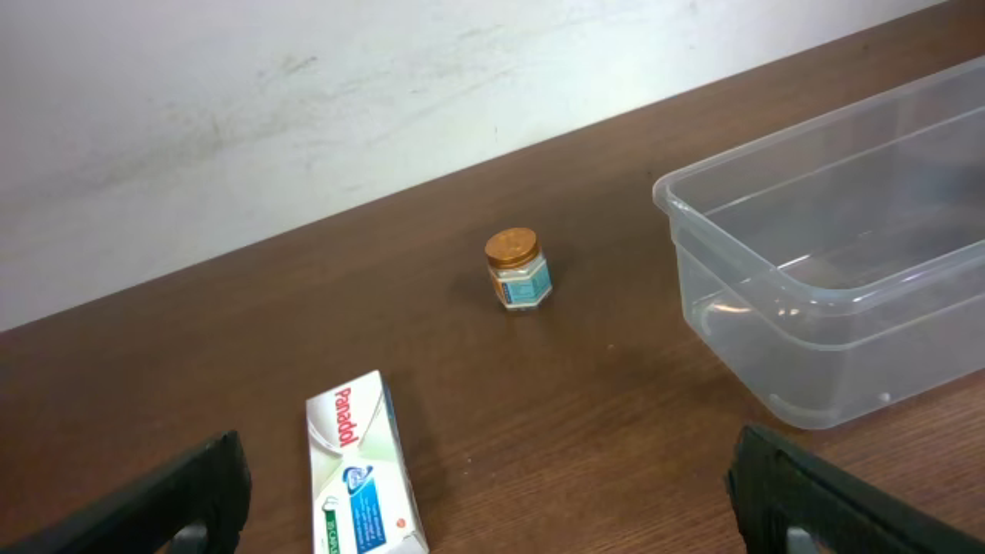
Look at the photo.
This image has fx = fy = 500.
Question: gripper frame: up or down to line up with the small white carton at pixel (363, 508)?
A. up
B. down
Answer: B.

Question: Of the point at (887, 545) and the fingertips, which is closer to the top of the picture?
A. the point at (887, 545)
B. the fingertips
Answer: B.

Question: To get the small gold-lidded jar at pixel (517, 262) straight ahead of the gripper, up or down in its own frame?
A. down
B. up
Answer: A.

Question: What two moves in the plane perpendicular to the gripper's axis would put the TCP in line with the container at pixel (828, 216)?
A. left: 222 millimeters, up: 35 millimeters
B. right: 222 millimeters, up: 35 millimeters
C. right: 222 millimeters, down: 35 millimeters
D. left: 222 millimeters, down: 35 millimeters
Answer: C.

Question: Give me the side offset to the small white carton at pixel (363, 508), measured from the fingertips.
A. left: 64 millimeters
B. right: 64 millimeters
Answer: A.

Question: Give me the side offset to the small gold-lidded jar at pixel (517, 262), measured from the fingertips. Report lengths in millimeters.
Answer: right: 17 millimeters

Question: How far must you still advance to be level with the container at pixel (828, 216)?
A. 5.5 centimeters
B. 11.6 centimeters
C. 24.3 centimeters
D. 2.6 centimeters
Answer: C.

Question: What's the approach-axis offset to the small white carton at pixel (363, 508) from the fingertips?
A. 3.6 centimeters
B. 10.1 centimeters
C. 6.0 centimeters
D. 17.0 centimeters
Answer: B.

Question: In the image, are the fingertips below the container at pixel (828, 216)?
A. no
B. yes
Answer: B.

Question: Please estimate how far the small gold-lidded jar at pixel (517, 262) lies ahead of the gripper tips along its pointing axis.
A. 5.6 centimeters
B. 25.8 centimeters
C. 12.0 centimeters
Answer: B.

